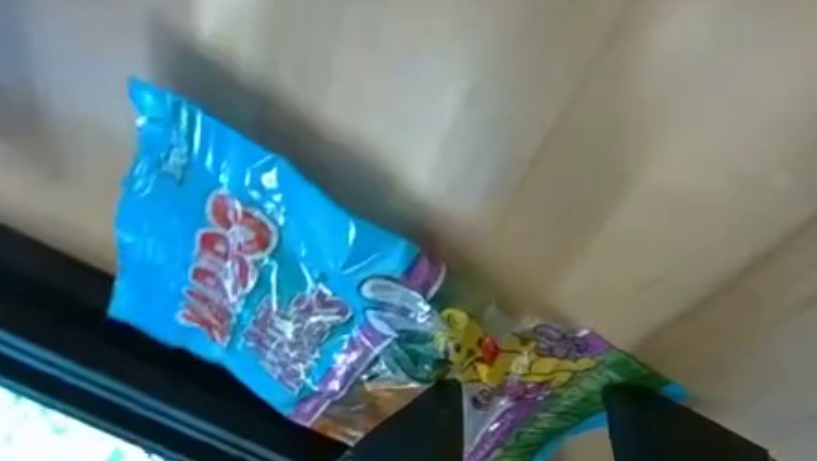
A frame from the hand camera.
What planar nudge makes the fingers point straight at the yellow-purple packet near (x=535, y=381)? 3mm left / 5mm up
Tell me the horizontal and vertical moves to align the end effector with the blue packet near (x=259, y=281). 50mm left / 24mm up
